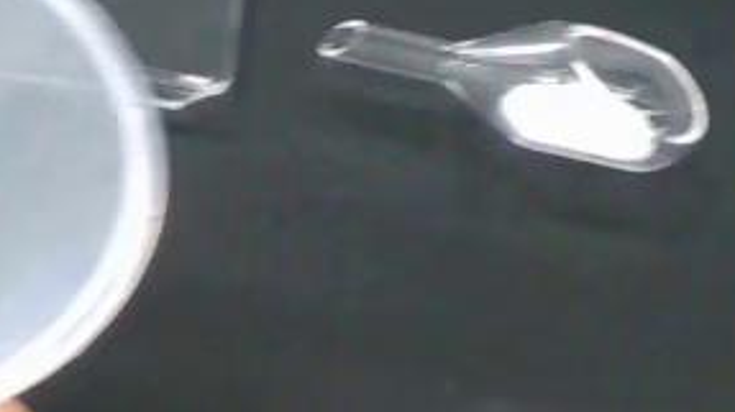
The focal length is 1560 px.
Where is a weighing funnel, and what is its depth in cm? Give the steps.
Position in the image: (533, 90)
Endpoints: (332, 31), (708, 124)
Apparent size = sqrt((708 - 332)^2 + (124 - 31)^2) = 387 px
Actual size ≈ 11.7 cm
Depth = focal length * actual size / apparent size = 1560 * 11.7 / 387 = 47.2 cm
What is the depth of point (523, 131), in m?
0.463
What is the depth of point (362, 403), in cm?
40.9
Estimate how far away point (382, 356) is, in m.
0.417
